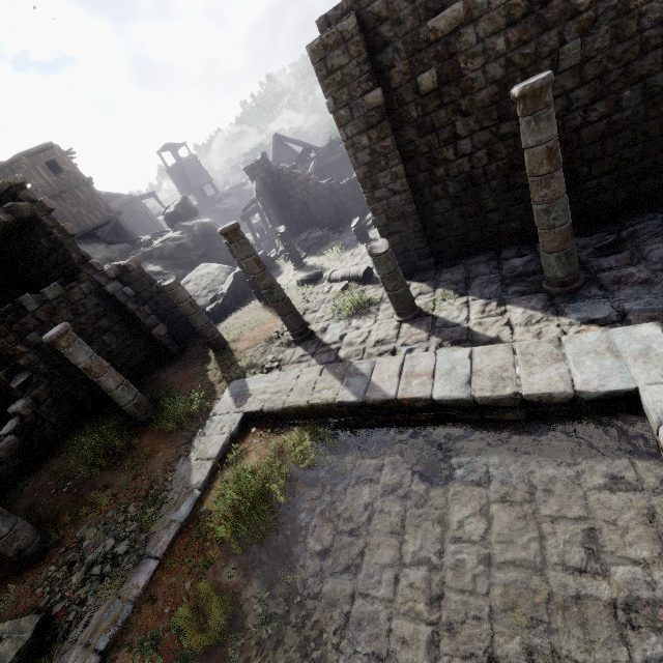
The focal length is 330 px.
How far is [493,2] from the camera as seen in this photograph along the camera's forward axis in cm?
680

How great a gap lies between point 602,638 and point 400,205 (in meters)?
9.14

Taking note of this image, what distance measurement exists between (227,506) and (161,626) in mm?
1873

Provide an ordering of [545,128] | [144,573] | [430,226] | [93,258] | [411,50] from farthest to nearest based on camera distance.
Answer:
[93,258] > [430,226] > [411,50] > [144,573] > [545,128]

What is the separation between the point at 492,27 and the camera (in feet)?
23.0

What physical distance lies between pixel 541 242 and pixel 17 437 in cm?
1357

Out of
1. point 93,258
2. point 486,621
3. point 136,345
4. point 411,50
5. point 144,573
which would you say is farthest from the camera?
point 93,258

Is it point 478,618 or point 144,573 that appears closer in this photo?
point 478,618

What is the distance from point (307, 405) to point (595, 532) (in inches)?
196

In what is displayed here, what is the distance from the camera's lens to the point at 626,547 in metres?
3.65

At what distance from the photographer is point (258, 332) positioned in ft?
40.1

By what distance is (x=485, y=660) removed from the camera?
346 cm

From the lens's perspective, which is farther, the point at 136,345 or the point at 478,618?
the point at 136,345

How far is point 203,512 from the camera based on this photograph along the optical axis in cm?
651

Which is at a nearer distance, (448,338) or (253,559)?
(253,559)

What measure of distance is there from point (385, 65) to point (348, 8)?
4.49 feet

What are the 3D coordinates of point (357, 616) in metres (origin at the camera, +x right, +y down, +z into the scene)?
(0.34, 3.68, 4.27)

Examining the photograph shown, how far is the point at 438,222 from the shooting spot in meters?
9.83

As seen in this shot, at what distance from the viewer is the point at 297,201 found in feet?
68.6

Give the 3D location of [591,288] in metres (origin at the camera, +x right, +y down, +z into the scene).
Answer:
(5.23, -0.87, 6.68)

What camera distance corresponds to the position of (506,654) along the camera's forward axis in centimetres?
343

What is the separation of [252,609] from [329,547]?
140 centimetres

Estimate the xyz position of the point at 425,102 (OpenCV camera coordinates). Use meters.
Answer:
(2.29, -5.61, 8.10)
